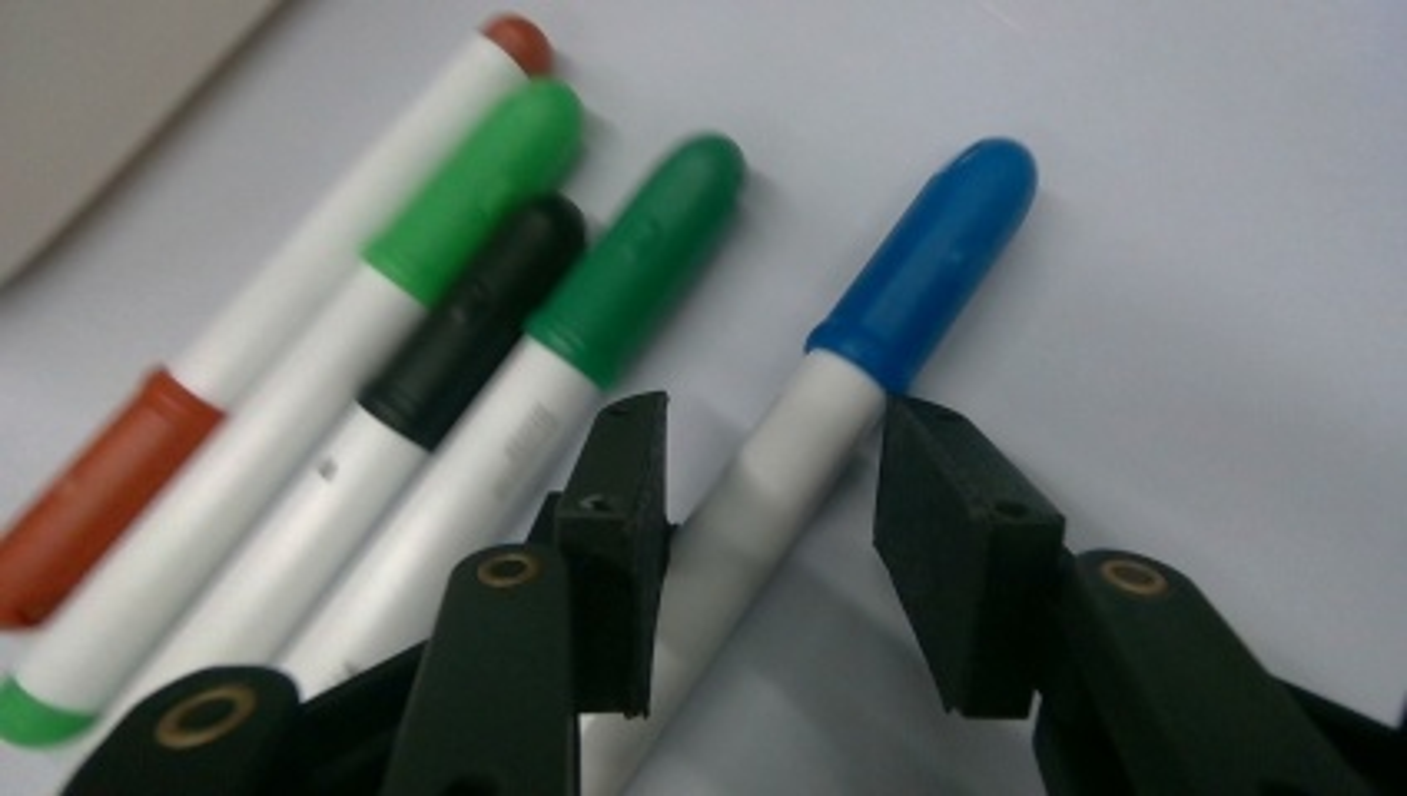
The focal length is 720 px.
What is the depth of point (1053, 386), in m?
0.113
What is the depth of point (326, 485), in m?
0.108
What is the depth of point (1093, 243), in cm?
11.8
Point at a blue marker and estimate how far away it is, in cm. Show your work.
Pixel: (920, 276)
Opposite edges: (753, 435), (826, 486)
Size in pixels = sqrt((826 - 753)**2 + (486 - 435)**2) = 89 px
True size ~ 1.3 cm
Depth = focal length * true size / size in pixels = 720 * 1.3 / 89 = 10.5 cm
